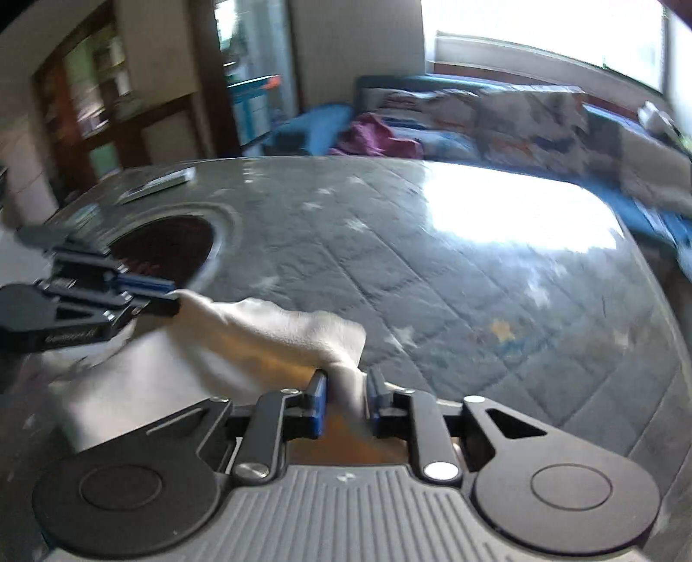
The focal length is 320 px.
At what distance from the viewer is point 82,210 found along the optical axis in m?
0.494

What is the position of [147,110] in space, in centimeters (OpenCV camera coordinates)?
(-157.3, -151.6, 187.1)

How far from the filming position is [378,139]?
132.2 centimetres

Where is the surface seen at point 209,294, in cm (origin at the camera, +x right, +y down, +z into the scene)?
(-12.5, -0.6, 27.9)

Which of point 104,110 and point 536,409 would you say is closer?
point 536,409

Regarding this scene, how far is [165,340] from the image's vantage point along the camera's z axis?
0.204 meters

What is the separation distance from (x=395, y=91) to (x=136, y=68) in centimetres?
235.8

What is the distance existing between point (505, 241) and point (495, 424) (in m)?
0.274

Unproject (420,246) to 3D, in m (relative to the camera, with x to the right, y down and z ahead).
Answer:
(0.073, -0.053, 0.303)

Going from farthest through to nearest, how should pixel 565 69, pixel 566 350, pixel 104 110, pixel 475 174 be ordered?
pixel 104 110 → pixel 565 69 → pixel 475 174 → pixel 566 350

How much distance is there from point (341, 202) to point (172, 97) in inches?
103.83

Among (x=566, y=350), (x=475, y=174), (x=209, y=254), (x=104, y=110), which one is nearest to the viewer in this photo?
(x=566, y=350)

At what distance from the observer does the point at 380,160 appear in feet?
1.595

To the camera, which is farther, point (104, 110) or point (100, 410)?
point (104, 110)

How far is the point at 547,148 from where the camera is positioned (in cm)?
127.8

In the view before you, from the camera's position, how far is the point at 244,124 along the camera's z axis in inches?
109.59

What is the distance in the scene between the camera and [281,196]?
0.412m

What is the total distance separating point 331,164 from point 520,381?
16.79 inches

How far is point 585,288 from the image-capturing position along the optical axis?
24.2cm

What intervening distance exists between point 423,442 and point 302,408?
0.143 feet

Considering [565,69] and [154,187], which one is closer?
[154,187]

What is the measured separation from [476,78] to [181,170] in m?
1.928

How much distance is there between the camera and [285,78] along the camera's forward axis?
3458 mm
